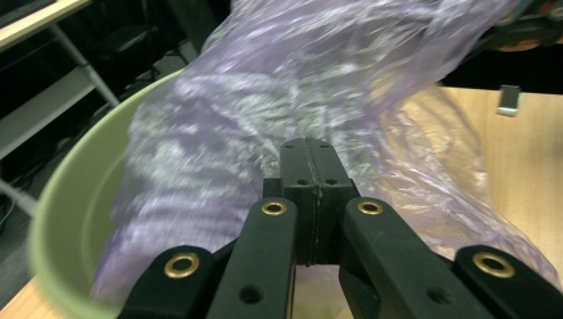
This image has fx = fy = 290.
1. What is the depth value of the surface at column 114, row 88? Round it. Reply in plain English.
The surface at column 114, row 88 has a depth from the camera of 198 centimeters.
2. Of the surface at column 477, row 182 and the surface at column 113, row 96, which has the smaller depth? Reply in plain English.
Measured from the camera, the closer of the surface at column 477, row 182 and the surface at column 113, row 96 is the surface at column 477, row 182.
3. Say how far the surface at column 369, row 305 is from the surface at column 113, row 96. Round it. Reply in plain English.
Between the surface at column 369, row 305 and the surface at column 113, row 96, the distance is 216 centimeters.
4. Estimate the camera's range to the surface at column 369, row 305. Round it. Reply in plain English.
In camera coordinates, the surface at column 369, row 305 has a depth of 7 centimeters.
